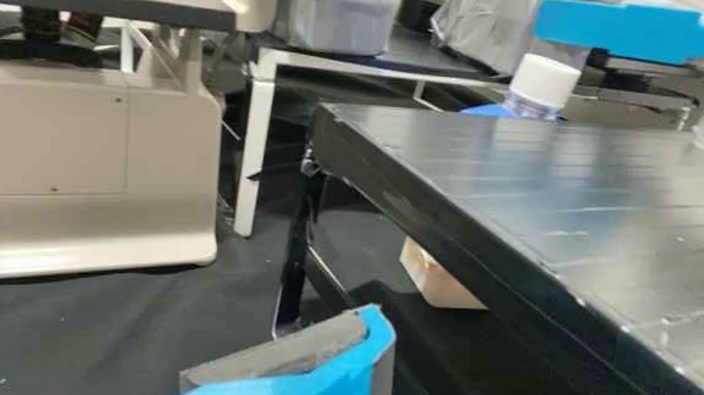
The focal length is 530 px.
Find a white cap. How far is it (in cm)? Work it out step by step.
Location: (545, 81)
Edge pixels: (517, 70), (572, 92)
Span in pixels = sqrt((572 - 517)^2 + (92 - 70)^2) = 59 px
True span ≈ 3.9 cm
Distance = focal length * true span / span in pixels = 530 * 3.9 / 59 = 35.0 cm
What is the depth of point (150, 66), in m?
0.39
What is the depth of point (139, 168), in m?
0.37
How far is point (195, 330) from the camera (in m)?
0.35
